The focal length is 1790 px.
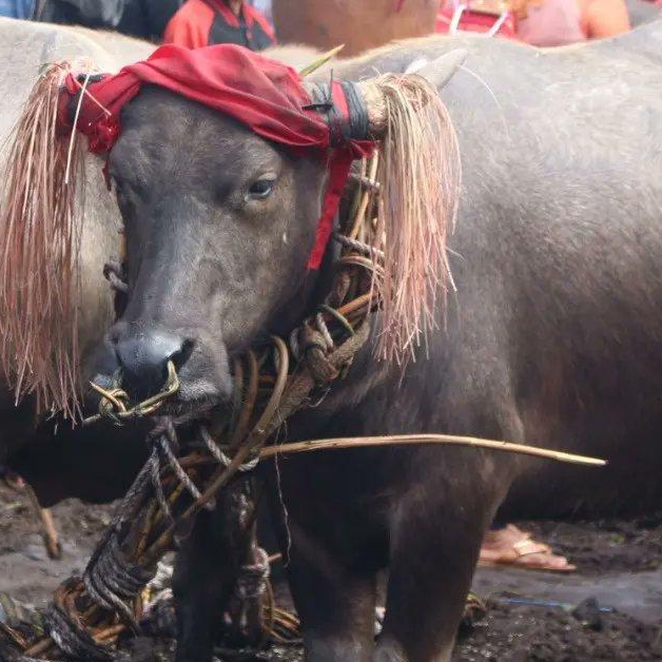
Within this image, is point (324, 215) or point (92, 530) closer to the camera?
point (324, 215)

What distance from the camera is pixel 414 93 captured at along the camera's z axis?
3.63m

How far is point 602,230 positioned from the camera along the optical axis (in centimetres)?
418

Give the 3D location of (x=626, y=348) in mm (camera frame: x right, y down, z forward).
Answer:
(690, 40, 4224)

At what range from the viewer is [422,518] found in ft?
12.6

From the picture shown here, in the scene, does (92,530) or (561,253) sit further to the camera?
(92,530)

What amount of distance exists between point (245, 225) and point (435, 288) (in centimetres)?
58

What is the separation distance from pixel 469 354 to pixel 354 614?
71 cm

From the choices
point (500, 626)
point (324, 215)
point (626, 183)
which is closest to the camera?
point (324, 215)

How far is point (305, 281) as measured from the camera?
3.60 m

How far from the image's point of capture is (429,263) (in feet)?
11.7

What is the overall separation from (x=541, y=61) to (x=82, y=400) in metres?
1.41

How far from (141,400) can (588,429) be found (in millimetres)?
1370

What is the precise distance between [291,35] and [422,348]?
1.44 meters

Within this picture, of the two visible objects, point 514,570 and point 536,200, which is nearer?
point 536,200

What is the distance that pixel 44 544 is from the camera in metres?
6.63

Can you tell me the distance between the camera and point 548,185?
13.5ft

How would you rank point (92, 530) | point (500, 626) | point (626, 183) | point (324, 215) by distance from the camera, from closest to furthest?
1. point (324, 215)
2. point (626, 183)
3. point (500, 626)
4. point (92, 530)

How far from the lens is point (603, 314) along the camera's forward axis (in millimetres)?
4176

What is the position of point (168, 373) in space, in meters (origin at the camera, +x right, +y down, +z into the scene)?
(-0.29, 0.08, 3.18)

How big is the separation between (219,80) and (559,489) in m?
1.42

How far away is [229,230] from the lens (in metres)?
3.39

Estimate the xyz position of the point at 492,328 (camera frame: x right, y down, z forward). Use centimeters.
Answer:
(35, -1, 393)
